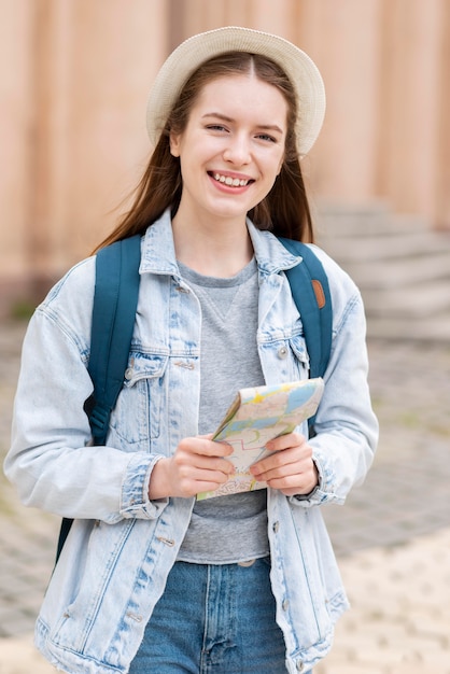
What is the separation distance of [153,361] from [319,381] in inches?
14.5

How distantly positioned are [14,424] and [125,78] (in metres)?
9.30

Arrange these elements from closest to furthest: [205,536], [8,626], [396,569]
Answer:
[205,536]
[8,626]
[396,569]

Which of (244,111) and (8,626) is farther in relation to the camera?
(8,626)

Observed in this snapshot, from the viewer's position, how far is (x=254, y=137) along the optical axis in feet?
6.95

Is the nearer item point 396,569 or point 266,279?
point 266,279

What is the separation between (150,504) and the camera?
1996 millimetres

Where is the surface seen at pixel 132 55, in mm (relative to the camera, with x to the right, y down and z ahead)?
(-927, -2836, 10898)

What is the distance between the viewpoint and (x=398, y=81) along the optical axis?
15625 mm

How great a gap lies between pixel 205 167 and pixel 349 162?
40.7ft

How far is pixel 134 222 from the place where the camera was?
2.28m

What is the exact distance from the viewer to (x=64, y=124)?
10.9 metres

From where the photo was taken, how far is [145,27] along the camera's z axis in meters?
10.9

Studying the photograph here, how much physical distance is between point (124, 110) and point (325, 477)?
9317 mm

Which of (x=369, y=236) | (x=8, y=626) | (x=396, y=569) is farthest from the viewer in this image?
(x=369, y=236)

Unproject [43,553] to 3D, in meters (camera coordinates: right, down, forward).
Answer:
(-0.81, 0.97, 4.83)

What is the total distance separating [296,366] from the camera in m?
2.18

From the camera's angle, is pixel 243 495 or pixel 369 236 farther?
pixel 369 236

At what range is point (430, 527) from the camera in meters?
5.49

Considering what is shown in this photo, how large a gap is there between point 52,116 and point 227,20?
294 cm

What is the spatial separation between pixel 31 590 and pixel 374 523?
1.89m

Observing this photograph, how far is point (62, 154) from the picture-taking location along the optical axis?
11.0 meters

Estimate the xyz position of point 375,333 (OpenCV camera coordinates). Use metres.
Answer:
(1.55, -0.04, 11.19)
